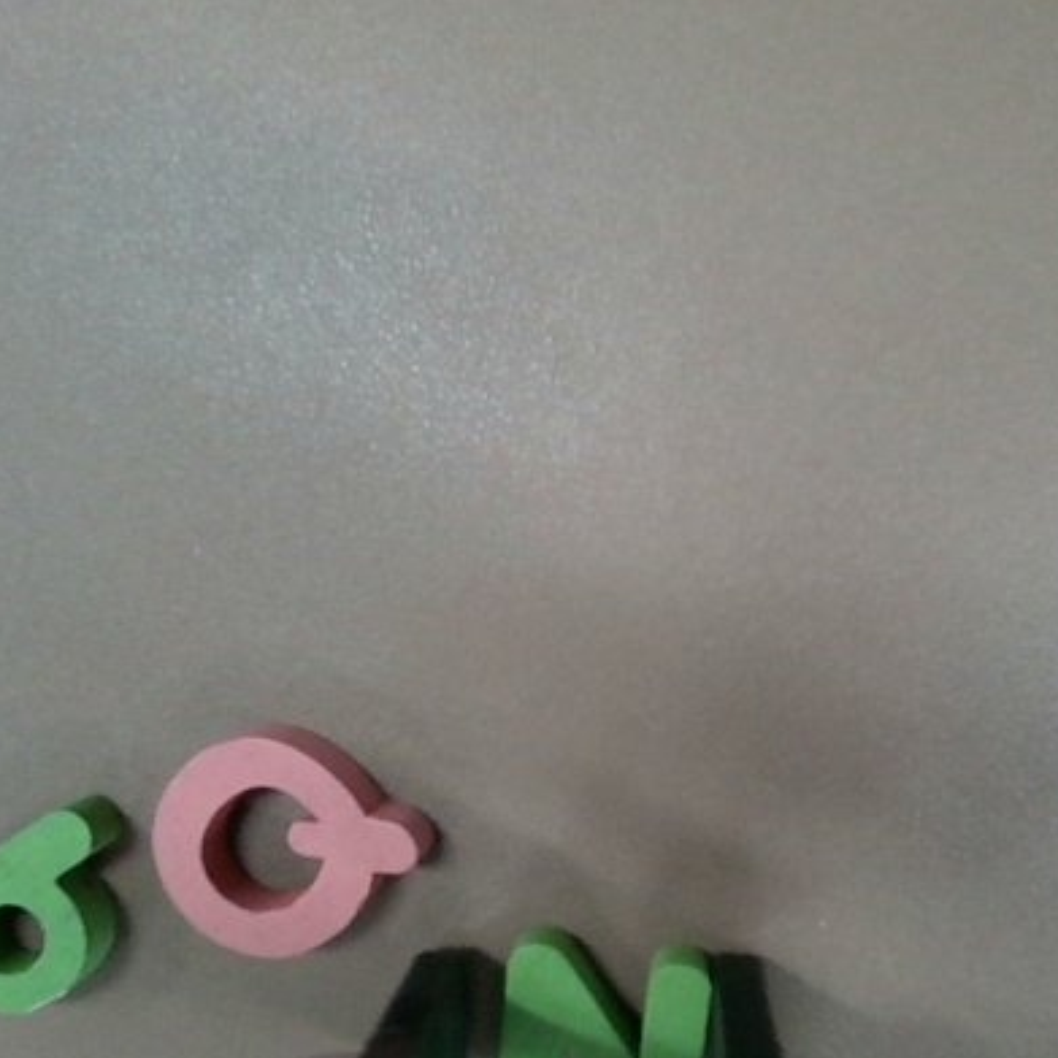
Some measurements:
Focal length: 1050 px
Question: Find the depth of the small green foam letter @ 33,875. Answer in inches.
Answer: 6.1 inches

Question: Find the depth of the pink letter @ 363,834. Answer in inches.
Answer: 5.9 inches

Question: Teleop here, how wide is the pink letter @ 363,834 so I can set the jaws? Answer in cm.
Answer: 3.4 centimetres

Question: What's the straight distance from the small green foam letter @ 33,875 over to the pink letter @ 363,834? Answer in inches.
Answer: 2.0 inches

